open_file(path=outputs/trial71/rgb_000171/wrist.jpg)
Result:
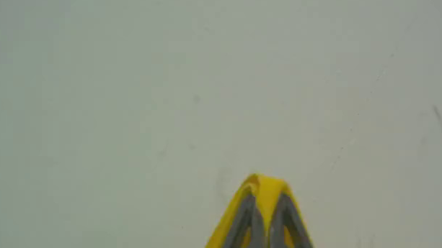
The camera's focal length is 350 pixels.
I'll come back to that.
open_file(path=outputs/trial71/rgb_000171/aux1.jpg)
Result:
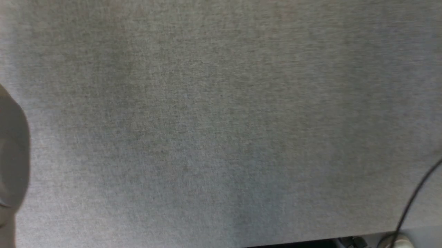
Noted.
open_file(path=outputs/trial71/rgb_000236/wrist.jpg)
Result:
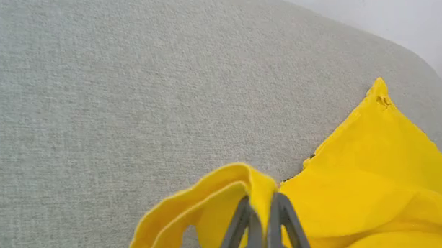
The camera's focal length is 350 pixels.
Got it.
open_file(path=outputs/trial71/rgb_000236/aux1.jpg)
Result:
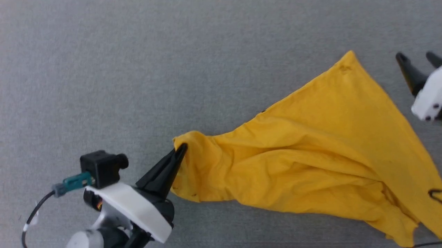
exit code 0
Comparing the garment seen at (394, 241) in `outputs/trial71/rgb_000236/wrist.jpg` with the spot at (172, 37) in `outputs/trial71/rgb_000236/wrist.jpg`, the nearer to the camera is the garment seen at (394, 241) in `outputs/trial71/rgb_000236/wrist.jpg`.
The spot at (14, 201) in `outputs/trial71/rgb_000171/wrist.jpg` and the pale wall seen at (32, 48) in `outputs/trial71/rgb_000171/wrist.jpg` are 8.2 cm apart.
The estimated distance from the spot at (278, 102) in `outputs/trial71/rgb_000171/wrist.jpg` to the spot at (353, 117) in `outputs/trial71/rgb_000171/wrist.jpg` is 4.6 cm.
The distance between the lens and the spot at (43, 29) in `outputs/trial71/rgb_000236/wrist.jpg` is 24.7 cm.
